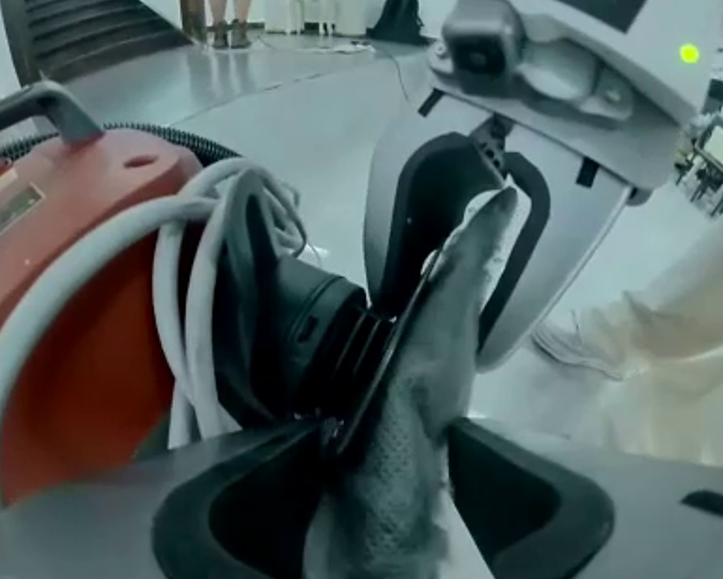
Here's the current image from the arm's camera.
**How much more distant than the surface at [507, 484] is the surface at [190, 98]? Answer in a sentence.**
My estimate is 0.510 m.

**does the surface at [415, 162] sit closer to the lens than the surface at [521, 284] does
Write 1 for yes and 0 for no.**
0

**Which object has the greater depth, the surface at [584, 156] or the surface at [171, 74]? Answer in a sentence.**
It would be the surface at [171, 74].

